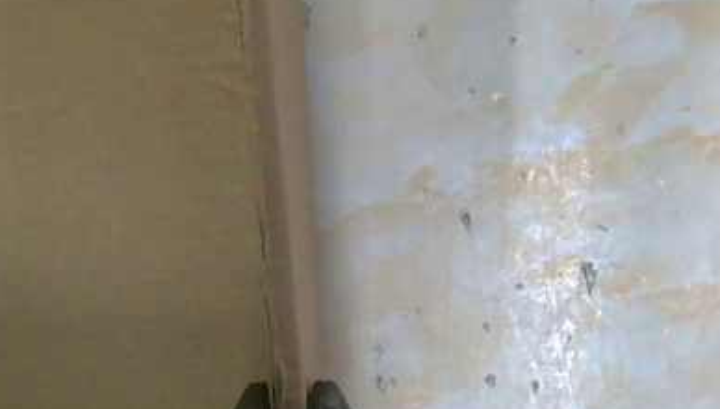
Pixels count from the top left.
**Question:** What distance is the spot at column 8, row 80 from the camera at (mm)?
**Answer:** 173 mm.

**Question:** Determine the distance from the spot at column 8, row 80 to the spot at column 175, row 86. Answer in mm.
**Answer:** 37 mm.

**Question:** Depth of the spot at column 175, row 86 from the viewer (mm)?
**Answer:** 173 mm.

